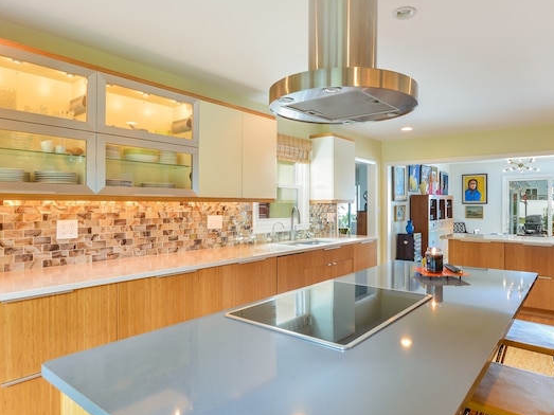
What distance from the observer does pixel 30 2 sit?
209 centimetres

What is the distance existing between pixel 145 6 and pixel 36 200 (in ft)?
4.49

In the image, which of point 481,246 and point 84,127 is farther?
point 481,246

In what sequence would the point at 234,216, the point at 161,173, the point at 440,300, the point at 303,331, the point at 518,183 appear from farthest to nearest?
the point at 518,183 > the point at 234,216 > the point at 161,173 > the point at 440,300 > the point at 303,331

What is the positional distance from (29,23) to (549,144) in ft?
18.4

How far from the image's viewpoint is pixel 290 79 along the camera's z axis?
1488 mm

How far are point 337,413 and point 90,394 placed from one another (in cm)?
58

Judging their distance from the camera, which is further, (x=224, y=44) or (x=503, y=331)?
(x=224, y=44)

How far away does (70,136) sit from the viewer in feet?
7.62

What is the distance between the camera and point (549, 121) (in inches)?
177

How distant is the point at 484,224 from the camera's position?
885 centimetres

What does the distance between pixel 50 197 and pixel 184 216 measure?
3.87ft

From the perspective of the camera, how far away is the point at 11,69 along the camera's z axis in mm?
2148

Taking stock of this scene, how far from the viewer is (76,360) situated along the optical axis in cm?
112

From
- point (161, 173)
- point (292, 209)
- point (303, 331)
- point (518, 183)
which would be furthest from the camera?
point (518, 183)

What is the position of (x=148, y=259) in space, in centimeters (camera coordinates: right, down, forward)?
(-97, 40, 286)

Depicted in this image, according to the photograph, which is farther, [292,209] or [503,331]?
[292,209]

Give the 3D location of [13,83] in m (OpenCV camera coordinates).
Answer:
(-1.49, -0.70, 2.16)

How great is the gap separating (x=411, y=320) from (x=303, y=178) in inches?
133

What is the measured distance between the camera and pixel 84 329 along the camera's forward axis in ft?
6.89

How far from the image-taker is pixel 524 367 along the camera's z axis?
2.94m

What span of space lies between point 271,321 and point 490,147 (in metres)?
4.97

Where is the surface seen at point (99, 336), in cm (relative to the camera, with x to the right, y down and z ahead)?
(-100, 73, 216)
